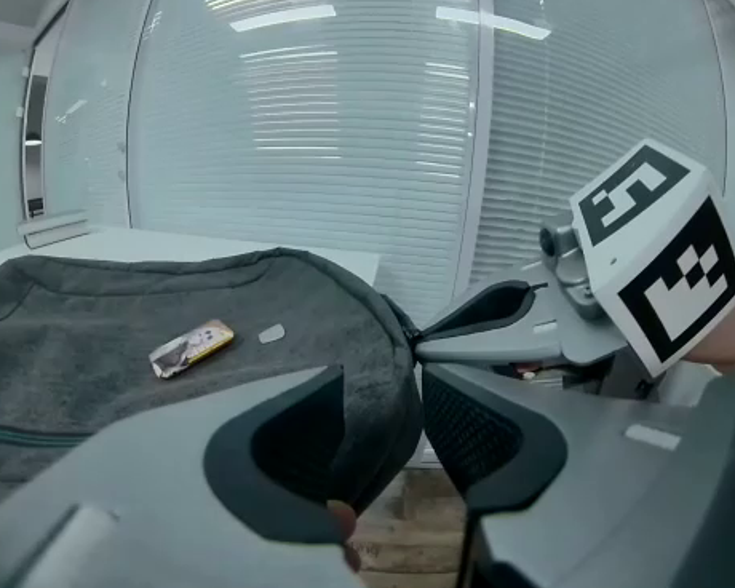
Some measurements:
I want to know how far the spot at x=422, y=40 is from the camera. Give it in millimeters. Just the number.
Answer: 366
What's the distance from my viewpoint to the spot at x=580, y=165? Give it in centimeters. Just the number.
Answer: 42.7
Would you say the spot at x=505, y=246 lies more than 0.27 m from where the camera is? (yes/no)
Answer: Yes
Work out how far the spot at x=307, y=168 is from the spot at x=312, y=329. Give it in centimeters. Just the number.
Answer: 48.1
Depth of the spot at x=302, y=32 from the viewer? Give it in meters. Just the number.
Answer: 0.382
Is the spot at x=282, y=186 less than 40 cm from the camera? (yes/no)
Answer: No
